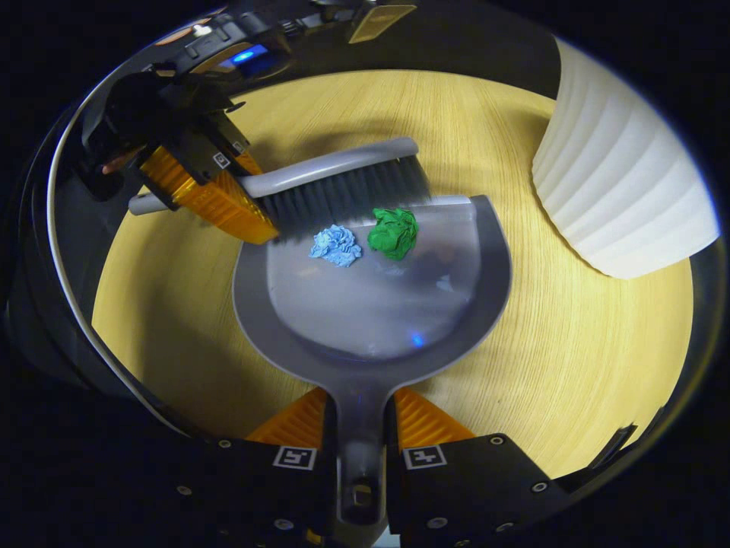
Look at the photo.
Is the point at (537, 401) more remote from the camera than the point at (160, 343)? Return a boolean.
False
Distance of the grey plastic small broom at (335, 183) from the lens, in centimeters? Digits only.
17.0
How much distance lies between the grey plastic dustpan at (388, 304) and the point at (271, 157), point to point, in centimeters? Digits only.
26.5
